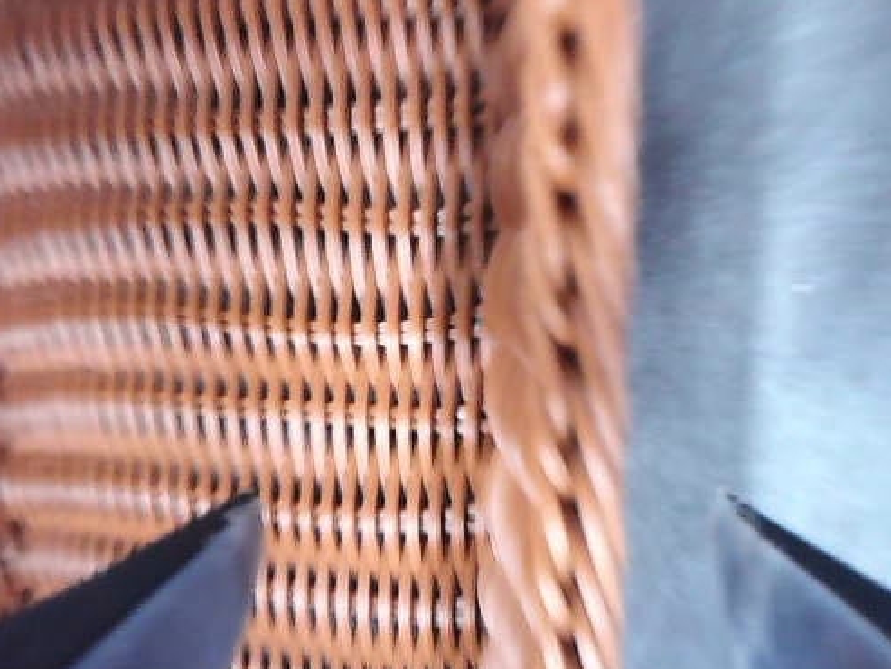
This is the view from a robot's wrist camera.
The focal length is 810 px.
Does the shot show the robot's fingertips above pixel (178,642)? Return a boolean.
true
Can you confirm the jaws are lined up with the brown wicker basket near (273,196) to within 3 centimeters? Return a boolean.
false
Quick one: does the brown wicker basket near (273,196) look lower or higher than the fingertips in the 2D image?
higher
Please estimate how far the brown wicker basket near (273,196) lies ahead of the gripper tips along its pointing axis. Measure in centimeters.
around 6.8 centimeters
